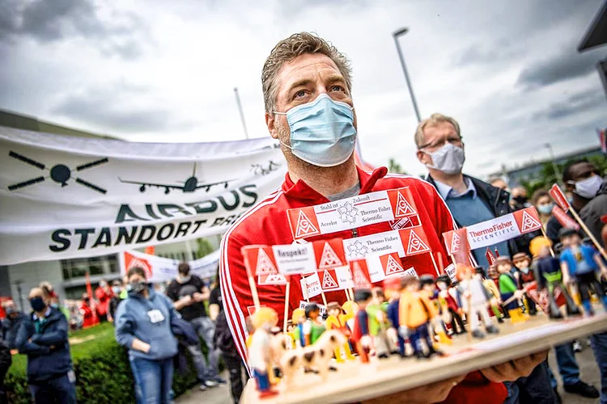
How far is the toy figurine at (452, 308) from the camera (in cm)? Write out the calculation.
Endpoints: (440, 275), (458, 334)
Actual size ≈ 6.9 cm
Apparent size = √((458 − 440)² + (334 − 275)²) = 62 px
Focal length ≈ 380 px
Depth = focal length × actual size / apparent size = 380 × 6.9 / 62 = 42.3 cm
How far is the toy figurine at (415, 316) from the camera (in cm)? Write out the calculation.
Endpoints: (414, 276), (418, 357)
Actual size ≈ 8.0 cm
Apparent size = √((418 − 414)² + (357 − 276)²) = 81 px
Depth = focal length × actual size / apparent size = 380 × 8.0 / 81 = 37.5 cm
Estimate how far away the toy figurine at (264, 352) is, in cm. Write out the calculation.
Endpoints: (262, 306), (262, 398)
Actual size ≈ 8.8 cm
Apparent size = 398 − 306 = 92 px
Depth = focal length × actual size / apparent size = 380 × 8.8 / 92 = 36.3 cm
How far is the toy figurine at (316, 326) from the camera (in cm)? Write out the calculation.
Endpoints: (312, 302), (312, 344)
Actual size ≈ 4.6 cm
Apparent size = 344 − 302 = 42 px
Depth = focal length × actual size / apparent size = 380 × 4.6 / 42 = 41.6 cm
